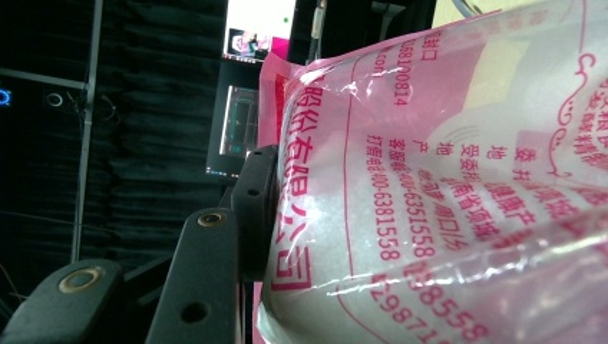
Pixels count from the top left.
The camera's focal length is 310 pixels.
**Question:** Please report the distance between the lens and the point at (385,118). Use a full sentence.
**Answer:** The distance from the camera to the point at (385,118) is 4 inches.

**Question:** how far apart the point at (364,202) and the point at (383,76)
Use a full sentence.
**Answer:** The actual distance between the point at (364,202) and the point at (383,76) is close to 2 inches.

**Question:** From the camera, how far is the point at (244,22)? Use a full sentence.
**Answer:** From where the picture was taken, the point at (244,22) is about 64 inches away.

**Question:** Compare the depth of the point at (383,76) and the point at (364,202). Which is farther? Use a full sentence.
**Answer:** Checking the point at (383,76) against the point at (364,202), the farther from the camera turns out to be the point at (383,76).

**Question:** Which is closer to the camera if you compare the point at (91,217) and the point at (562,321)? Use a full sentence.
**Answer:** In the depth comparison of the point at (91,217) and the point at (562,321), the closer one is the point at (562,321).

**Question:** What is the true 3D distance from the point at (409,320) to the point at (244,22)? Use a full sentence.
**Answer:** The distance of the point at (409,320) from the point at (244,22) is about 71 inches.

